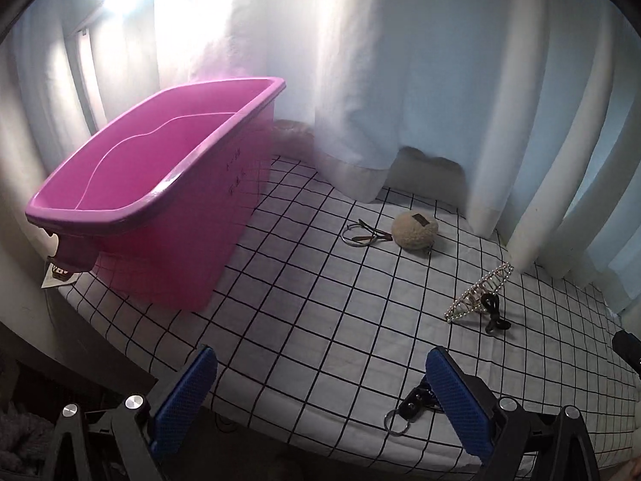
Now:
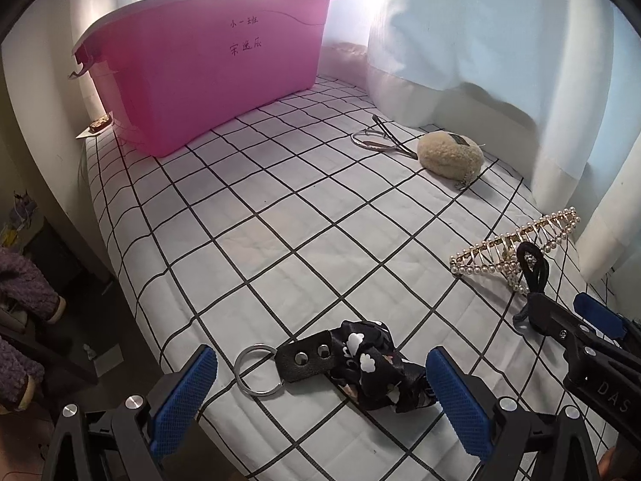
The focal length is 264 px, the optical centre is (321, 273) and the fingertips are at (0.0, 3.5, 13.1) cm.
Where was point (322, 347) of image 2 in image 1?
[417, 396]
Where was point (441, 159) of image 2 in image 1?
[415, 242]
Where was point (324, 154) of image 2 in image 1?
[335, 266]
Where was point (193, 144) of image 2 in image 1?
[220, 287]
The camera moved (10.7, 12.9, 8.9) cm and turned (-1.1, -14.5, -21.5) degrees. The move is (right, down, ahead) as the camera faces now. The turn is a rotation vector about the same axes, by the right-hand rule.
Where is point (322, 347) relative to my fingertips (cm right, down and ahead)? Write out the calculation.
Same point in image 1: (417, 396)
Lens distortion: too large to triangulate
Estimated depth ≈ 13.7 cm
Right of the camera = (x − centre x) × depth / focal length = (322 − 321) × 13.7 / 264 = 0.1 cm
Down from the camera = (y − centre y) × depth / focal length = (347 − 273) × 13.7 / 264 = 3.8 cm
Offset = (right, down, depth) − fingertips = (0.1, 3.8, 13.7) − (0.0, 3.5, 13.1) = (0.1, 0.3, 0.6) cm
Between the fingers? maybe
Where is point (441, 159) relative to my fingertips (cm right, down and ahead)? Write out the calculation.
Same point in image 1: (415, 242)
Lens distortion: too large to triangulate
Estimated depth ≈ 22.1 cm
Right of the camera ≈ 11.7 cm
Down from the camera ≈ -11.2 cm
Offset = (right, down, depth) − fingertips = (11.7, -11.2, 22.1) − (0.0, 3.5, 13.1) = (11.7, -14.7, 9.0) cm
Between the fingers? no
